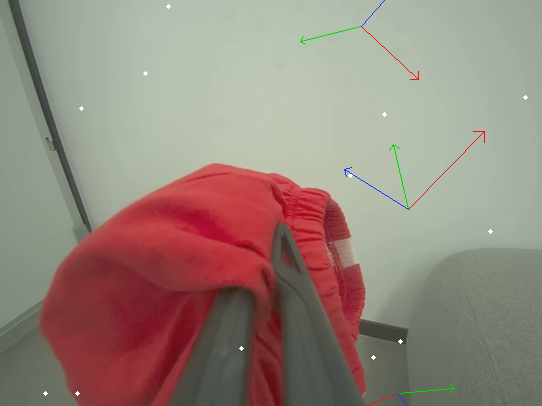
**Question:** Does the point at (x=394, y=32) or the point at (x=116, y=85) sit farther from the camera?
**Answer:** point at (x=116, y=85)

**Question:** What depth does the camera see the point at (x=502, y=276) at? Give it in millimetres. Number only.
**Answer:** 348

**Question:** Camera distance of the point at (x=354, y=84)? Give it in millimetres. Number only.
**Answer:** 484

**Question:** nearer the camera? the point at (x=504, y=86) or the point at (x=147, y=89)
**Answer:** point at (x=504, y=86)

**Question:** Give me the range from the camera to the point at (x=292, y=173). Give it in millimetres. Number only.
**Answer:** 589

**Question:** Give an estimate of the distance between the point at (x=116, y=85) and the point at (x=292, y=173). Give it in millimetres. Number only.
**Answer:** 477

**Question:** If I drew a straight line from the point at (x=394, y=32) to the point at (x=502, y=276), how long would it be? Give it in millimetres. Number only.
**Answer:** 389

